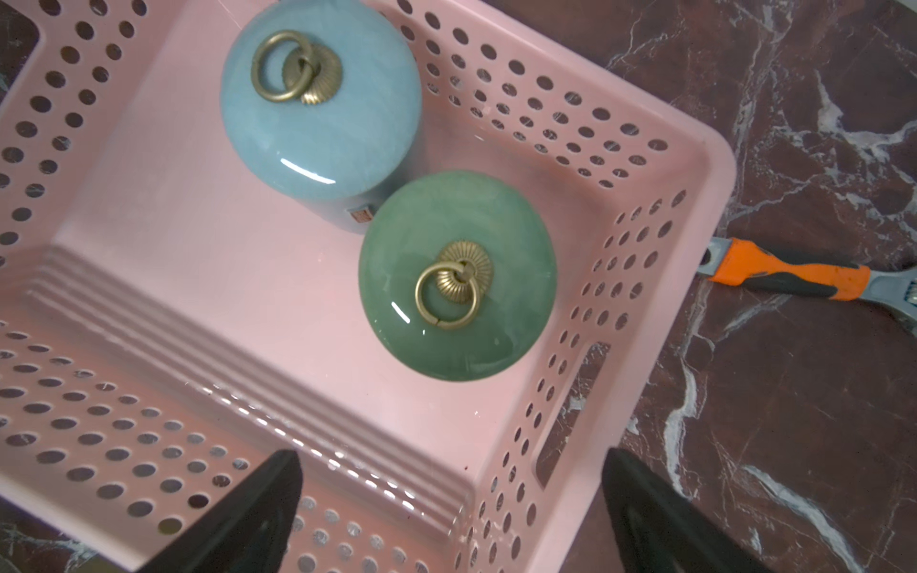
**Question:** Fingertips to the blue-grey tea canister seen at (x=320, y=90): how far?
**Answer:** I estimate 127mm.

**Question:** What's the straight-line gap from fingertip to the orange-and-black handle seen at (x=750, y=267)?
**Answer:** My estimate: 226mm.

